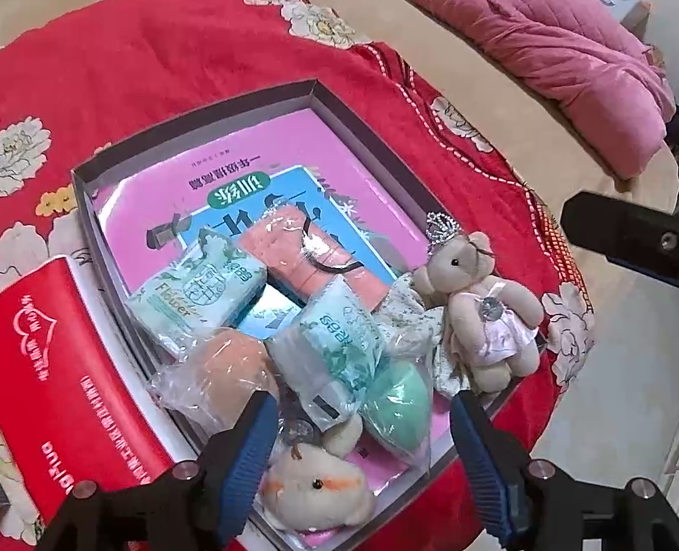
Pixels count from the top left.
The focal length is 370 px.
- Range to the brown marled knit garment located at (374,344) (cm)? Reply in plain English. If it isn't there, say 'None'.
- None
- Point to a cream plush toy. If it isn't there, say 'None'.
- (317,489)
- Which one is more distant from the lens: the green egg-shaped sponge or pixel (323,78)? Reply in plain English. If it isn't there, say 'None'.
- Pixel (323,78) is the more distant one.
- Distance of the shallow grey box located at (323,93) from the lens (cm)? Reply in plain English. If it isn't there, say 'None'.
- 30.2 cm or so.
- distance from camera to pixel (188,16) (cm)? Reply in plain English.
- It's roughly 33.9 cm from the lens.
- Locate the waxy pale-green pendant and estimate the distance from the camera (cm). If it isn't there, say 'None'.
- None
